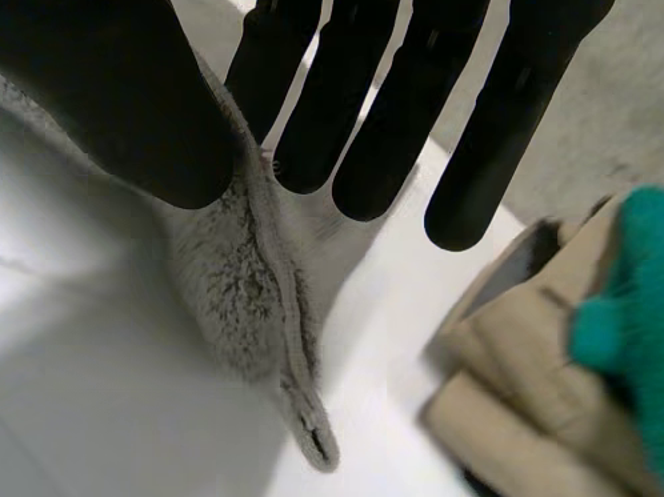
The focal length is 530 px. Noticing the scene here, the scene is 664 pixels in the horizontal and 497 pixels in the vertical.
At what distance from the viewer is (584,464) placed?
8.09 inches

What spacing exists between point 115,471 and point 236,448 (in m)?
0.040

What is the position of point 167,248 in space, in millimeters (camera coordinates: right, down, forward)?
(-66, 0, 207)

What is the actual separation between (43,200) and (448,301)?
0.780ft

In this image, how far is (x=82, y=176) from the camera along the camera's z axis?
0.674 ft

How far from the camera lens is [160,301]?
7.40 inches

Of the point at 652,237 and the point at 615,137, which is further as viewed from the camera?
the point at 615,137

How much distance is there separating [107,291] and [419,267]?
0.212m

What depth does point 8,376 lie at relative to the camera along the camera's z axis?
138 mm

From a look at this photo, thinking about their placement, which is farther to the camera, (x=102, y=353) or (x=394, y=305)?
(x=394, y=305)

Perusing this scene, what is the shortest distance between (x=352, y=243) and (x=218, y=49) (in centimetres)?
19.5

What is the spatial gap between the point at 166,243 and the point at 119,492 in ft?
0.325

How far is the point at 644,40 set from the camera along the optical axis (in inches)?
19.85

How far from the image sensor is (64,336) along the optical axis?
156 millimetres

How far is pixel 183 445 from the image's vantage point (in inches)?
6.19

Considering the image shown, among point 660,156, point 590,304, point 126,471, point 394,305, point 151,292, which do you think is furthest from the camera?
point 660,156

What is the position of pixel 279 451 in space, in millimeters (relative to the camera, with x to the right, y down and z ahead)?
(-18, 68, 178)

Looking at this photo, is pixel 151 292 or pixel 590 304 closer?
pixel 151 292

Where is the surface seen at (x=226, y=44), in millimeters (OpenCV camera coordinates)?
(-85, -163, 410)

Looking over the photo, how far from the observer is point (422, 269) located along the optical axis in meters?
0.343

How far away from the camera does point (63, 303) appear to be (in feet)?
0.534

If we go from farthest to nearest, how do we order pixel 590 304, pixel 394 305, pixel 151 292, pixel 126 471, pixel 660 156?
1. pixel 660 156
2. pixel 394 305
3. pixel 590 304
4. pixel 151 292
5. pixel 126 471

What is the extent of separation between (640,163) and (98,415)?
55.6 centimetres
